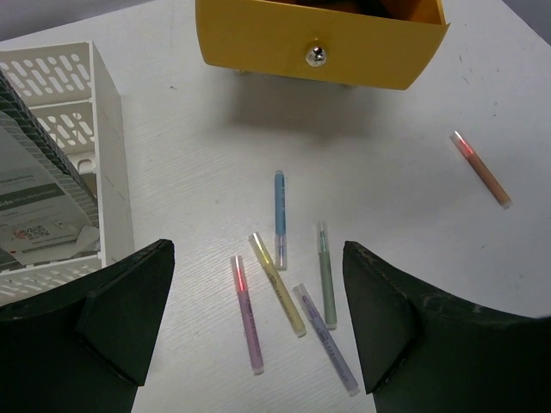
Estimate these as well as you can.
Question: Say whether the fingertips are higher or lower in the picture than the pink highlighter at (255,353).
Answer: higher

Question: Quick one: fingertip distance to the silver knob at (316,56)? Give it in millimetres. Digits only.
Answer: 232

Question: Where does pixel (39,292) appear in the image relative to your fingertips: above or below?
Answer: below

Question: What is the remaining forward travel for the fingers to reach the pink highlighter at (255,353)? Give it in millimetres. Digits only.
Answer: 20

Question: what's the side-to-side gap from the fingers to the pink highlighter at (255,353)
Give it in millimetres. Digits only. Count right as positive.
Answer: -8

